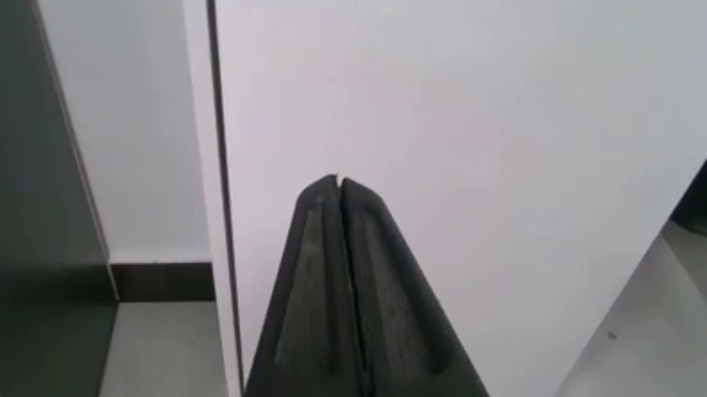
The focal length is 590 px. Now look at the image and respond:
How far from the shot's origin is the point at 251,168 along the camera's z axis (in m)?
0.272

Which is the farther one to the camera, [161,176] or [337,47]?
[161,176]

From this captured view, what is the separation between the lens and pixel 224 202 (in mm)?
289

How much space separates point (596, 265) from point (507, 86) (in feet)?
0.453

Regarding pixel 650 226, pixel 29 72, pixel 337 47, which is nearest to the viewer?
pixel 337 47

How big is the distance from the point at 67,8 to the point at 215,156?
0.300m

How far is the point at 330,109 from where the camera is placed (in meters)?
0.254

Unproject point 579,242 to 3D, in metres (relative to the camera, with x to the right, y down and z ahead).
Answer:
(0.119, 0.024, 0.325)

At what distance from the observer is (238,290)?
33.3cm

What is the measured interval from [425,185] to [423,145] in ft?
0.078

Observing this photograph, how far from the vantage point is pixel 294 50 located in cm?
23.4

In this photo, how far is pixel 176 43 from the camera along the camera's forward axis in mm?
502

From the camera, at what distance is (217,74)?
23.9 centimetres

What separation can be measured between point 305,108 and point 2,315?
0.971 feet

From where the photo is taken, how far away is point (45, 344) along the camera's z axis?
0.466 m

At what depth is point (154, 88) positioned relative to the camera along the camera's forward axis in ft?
1.722

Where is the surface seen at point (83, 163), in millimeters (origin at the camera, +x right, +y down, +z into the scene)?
(-274, -35, 570)

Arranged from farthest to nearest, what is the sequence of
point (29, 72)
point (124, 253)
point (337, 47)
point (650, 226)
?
point (124, 253)
point (29, 72)
point (650, 226)
point (337, 47)

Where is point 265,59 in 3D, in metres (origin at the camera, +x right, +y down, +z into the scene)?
(-0.036, -0.056, 0.235)

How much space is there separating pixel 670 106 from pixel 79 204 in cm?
50.6

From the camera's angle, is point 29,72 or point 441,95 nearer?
point 441,95

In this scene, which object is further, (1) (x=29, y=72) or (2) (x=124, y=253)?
(2) (x=124, y=253)

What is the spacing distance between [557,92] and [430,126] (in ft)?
0.178
